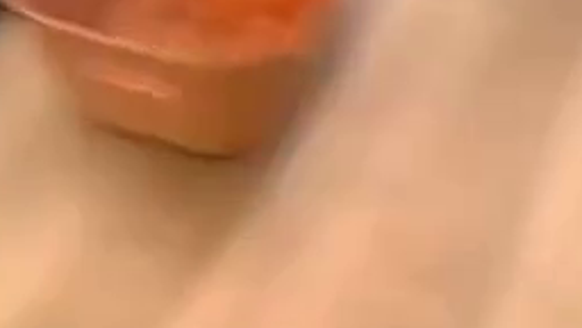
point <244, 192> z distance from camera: 26.6 centimeters
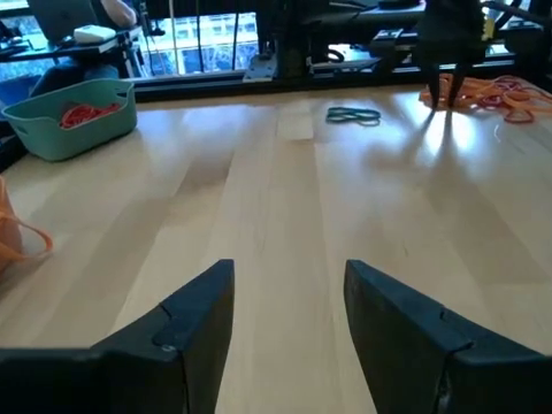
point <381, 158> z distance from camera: 38.8 centimeters
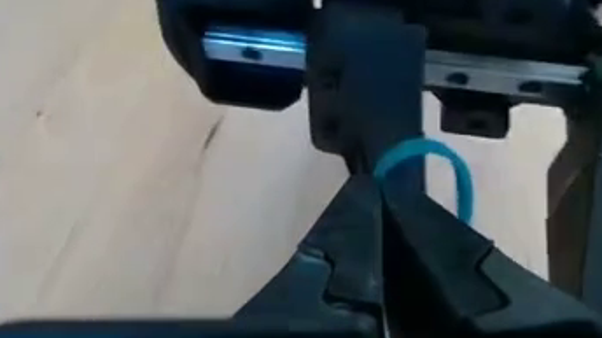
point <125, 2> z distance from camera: 38.4 centimeters
